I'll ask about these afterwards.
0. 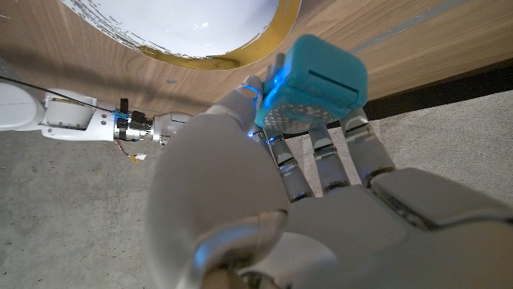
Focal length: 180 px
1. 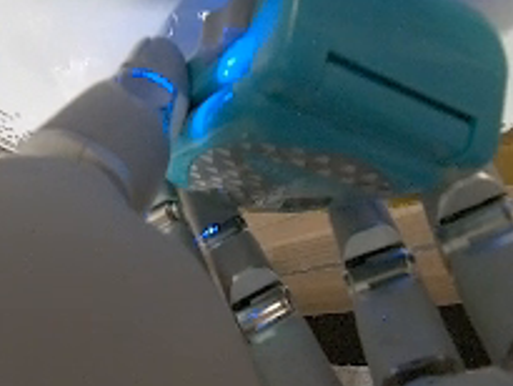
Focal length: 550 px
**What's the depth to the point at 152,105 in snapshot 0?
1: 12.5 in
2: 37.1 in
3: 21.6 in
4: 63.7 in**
3

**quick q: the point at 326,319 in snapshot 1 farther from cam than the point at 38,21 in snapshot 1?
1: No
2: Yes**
2

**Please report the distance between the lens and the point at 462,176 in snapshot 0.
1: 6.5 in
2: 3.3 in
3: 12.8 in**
3

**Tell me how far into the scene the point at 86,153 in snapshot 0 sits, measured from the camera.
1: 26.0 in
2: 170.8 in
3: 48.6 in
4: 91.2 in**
1

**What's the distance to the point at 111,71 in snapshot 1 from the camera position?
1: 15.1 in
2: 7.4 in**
2

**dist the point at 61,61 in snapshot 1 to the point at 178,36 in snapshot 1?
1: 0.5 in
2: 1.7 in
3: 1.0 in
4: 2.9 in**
2

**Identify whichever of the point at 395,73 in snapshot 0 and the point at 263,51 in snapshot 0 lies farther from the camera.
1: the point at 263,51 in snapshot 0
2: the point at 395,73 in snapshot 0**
2

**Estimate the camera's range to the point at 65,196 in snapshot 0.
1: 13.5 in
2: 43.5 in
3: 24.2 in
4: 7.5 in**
3

